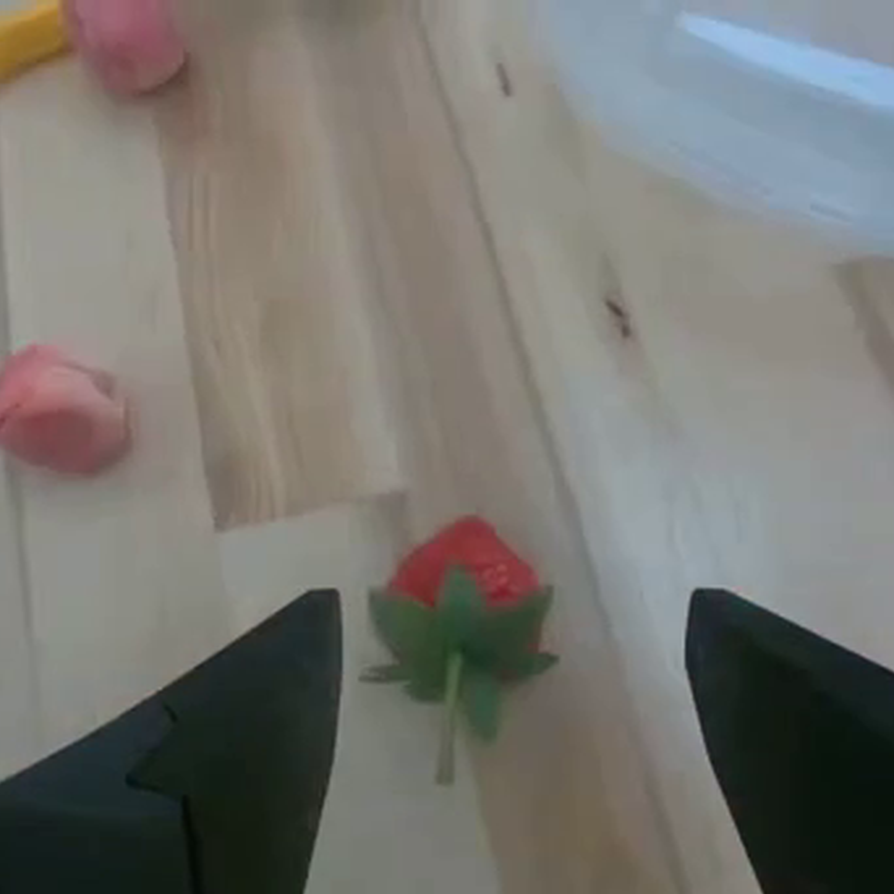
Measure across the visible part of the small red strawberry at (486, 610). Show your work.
Real size ≈ 3.3 cm
Endpoints: (408, 689), (530, 567)
Size in pixels = √((530 − 408)² + (689 − 567)²) = 173 px
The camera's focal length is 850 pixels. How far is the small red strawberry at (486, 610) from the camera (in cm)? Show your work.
Distance = focal length × real size ÷ size in pixels = 850 × 3.3 ÷ 173 = 16.2 cm
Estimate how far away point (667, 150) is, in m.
0.21
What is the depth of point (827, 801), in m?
0.07
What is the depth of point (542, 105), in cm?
22.3
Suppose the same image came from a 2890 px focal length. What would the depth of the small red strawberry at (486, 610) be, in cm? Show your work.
Distance = focal length × real size ÷ size in pixels = 2890 × 3.3 ÷ 173 = 55.1 cm
